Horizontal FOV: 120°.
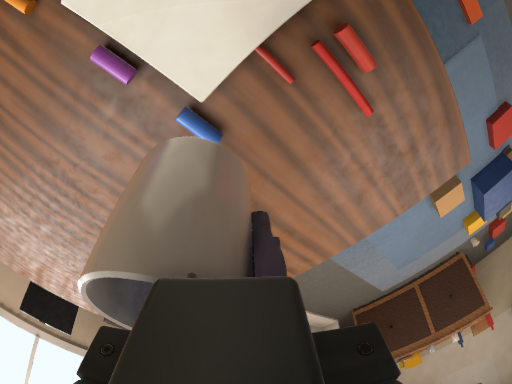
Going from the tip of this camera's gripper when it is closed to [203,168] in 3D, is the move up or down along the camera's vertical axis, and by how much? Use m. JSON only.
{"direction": "up", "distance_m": 0.033}

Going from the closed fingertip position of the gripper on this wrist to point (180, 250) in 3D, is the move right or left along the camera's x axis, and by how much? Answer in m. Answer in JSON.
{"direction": "left", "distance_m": 0.017}

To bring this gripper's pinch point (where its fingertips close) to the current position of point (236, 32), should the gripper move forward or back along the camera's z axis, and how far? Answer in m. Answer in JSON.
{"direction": "forward", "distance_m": 0.081}

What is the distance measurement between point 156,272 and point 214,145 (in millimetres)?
91

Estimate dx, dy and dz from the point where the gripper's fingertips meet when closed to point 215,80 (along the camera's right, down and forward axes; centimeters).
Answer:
(-4.4, -16.8, 12.8)

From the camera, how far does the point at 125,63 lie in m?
0.27

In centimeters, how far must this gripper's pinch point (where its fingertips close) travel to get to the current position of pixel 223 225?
6.3

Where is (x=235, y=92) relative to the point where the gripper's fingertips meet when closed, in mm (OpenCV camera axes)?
(-20, -162, 157)

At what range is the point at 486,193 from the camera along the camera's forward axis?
124.6cm

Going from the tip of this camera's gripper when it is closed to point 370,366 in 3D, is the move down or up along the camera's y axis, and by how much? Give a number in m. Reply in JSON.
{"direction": "down", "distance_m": 0.020}

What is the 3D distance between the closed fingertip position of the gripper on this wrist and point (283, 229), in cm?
36.8

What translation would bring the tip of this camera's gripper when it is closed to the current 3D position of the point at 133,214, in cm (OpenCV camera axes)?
(-4.1, -1.2, -7.5)

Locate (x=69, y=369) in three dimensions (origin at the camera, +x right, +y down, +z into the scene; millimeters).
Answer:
(-1828, 1740, 1430)

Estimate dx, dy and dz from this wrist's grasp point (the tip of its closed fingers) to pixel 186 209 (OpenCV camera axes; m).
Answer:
(-0.019, -0.014, -0.069)

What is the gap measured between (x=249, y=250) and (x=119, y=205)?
0.07 meters

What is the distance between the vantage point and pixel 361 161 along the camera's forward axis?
41.1 centimetres

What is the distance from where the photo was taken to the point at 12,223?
49.3cm

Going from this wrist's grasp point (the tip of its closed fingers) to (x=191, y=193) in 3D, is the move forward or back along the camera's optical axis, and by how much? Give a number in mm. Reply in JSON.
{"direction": "back", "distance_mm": 61}

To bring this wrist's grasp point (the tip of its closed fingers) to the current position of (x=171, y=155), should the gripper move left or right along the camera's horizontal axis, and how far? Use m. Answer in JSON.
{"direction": "left", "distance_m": 0.037}

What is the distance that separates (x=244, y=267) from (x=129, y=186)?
7.2 centimetres
